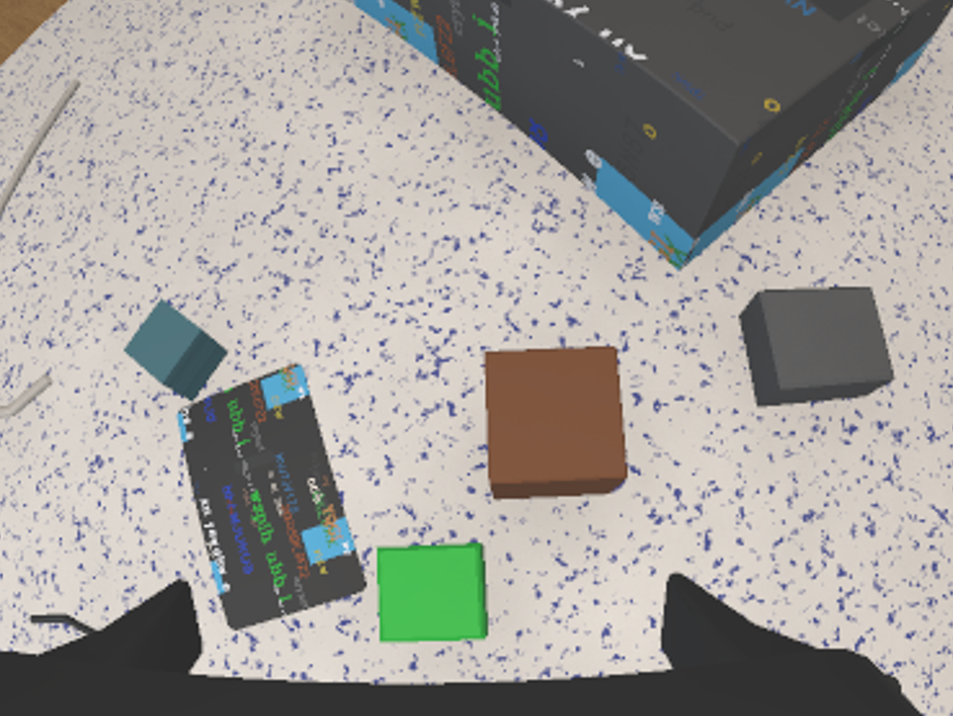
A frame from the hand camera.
the block seen at (x=432, y=593) distance (gripper tips): 6.3 cm
sideways move to the cube seen at (x=553, y=422): 3.3 cm to the right
jaw tips to the card seen at (x=267, y=500) forward along the tool axis: 9.8 cm
the block seen at (x=814, y=345) vert. offset from the gripper's centerline, wrist cam: 4.7 cm up
wrist frame vert delta from the gripper axis to the cube seen at (x=176, y=350): 4.4 cm up
TCP correction for the surface at (x=244, y=386): 7.3 cm to the left and 2.7 cm up
